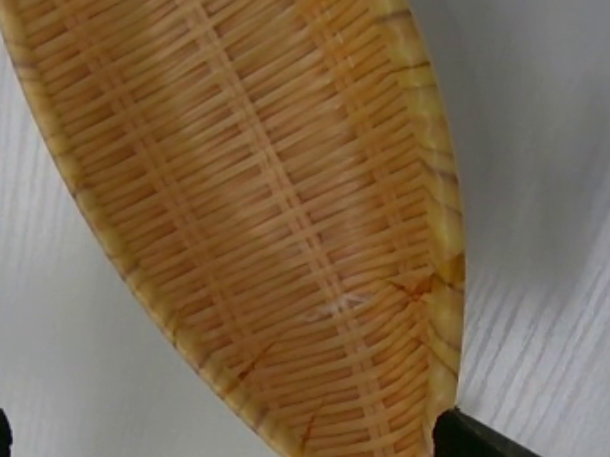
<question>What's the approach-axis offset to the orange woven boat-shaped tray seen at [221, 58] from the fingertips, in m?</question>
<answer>Around 0.112 meters.</answer>
